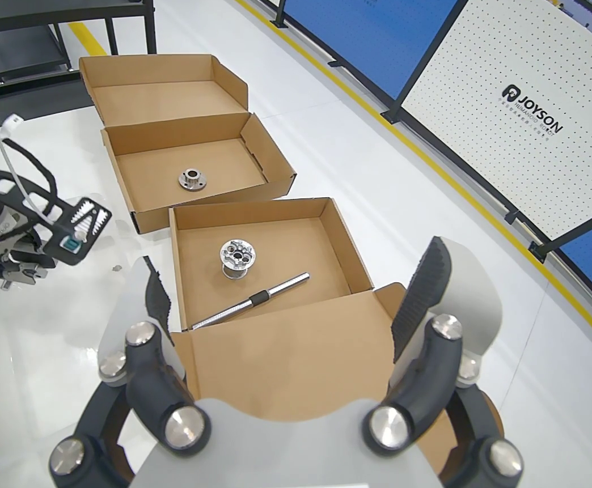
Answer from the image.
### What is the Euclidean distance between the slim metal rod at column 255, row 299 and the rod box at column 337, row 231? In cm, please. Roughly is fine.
about 21 centimetres

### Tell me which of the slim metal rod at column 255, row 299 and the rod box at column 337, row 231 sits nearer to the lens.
the slim metal rod

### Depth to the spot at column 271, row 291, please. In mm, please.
about 478 millimetres

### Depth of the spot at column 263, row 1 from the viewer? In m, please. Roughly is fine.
about 2.11 metres

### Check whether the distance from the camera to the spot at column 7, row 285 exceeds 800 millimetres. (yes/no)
no

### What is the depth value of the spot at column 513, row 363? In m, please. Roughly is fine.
about 1.15 metres

